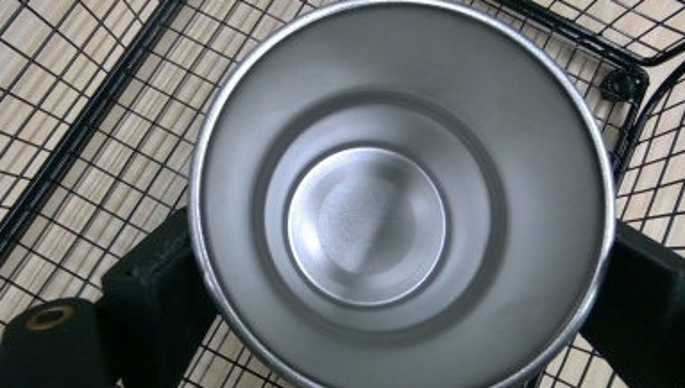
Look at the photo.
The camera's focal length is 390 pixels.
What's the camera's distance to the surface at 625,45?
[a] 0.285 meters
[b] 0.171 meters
b
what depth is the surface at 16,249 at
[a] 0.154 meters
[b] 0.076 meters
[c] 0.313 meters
a
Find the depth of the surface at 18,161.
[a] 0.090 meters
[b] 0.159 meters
b
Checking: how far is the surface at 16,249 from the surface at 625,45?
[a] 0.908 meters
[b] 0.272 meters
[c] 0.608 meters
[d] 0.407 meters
b
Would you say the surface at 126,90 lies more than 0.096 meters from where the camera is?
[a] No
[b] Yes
b
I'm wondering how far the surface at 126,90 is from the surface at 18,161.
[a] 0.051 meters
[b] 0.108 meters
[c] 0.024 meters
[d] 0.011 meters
a
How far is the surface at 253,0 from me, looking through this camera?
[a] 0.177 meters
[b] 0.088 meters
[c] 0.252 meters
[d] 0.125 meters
a
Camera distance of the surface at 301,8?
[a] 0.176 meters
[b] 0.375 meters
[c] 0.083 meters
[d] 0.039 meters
a
